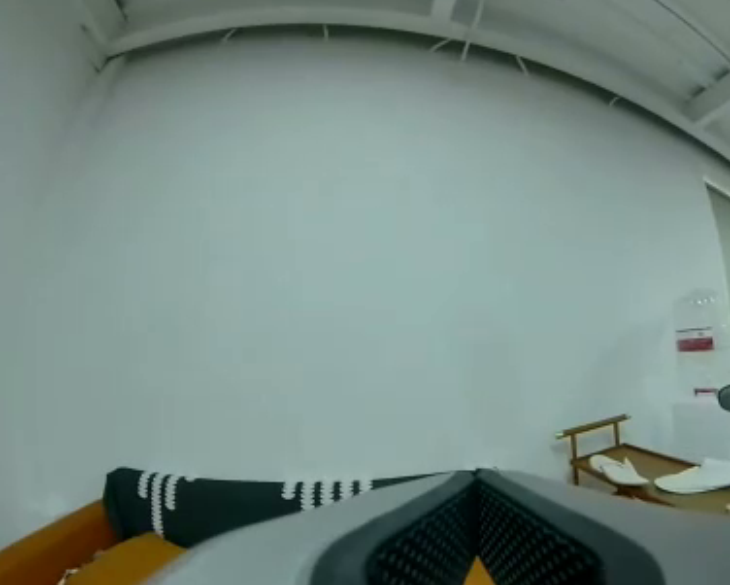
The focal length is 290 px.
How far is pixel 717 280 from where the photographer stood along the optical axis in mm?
1037

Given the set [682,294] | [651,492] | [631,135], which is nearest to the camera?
[651,492]

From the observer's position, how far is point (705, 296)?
695mm

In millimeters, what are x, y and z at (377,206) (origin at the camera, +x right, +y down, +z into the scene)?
(41, -334, 1164)

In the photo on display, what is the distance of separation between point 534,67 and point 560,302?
1476 millimetres

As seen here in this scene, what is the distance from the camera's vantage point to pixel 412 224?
1.14 m

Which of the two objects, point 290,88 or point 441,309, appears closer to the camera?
point 441,309

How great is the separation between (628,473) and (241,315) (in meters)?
1.41

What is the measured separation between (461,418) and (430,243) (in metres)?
0.68

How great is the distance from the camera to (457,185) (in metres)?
1.18

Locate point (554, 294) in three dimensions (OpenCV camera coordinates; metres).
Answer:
(0.782, -0.009, 1.057)

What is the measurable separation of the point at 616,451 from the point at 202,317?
1.68m

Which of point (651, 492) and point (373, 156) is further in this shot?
point (373, 156)

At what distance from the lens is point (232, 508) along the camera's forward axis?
34.14 inches

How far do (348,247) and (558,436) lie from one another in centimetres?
108.0

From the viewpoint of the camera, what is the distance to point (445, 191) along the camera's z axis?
117.4 centimetres

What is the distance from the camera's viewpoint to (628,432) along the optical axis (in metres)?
0.89

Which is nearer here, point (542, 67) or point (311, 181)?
point (311, 181)

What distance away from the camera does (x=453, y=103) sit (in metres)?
1.29

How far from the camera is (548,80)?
4.464ft

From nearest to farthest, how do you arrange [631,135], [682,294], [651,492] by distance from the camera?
[651,492]
[682,294]
[631,135]

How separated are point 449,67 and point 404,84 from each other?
0.30 meters

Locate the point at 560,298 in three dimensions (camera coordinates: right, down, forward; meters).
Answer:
(0.811, 0.007, 1.052)
